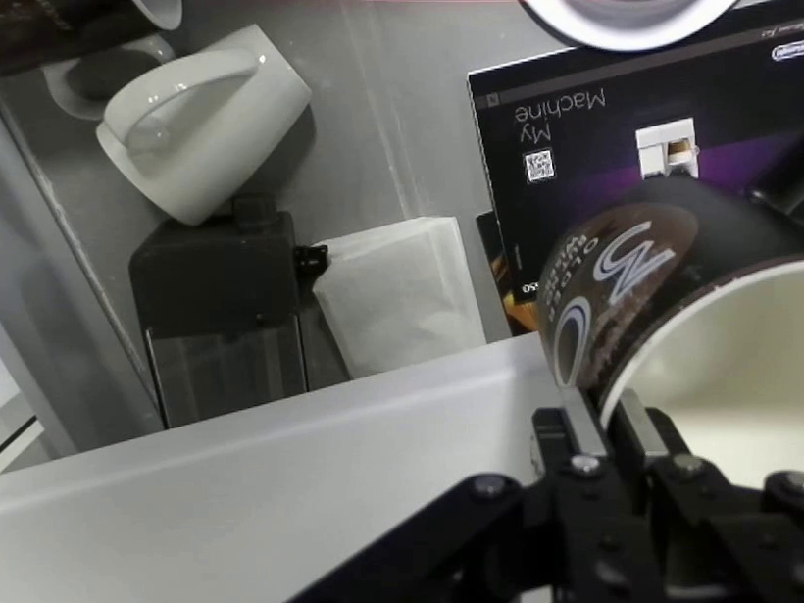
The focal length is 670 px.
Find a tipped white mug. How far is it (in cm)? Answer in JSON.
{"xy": [211, 137], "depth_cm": 35.4}
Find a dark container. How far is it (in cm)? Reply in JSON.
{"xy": [216, 271], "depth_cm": 36.9}
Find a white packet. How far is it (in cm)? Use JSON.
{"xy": [402, 293], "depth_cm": 42.9}
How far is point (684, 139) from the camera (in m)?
0.420
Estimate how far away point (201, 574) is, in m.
0.301
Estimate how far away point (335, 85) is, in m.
0.404
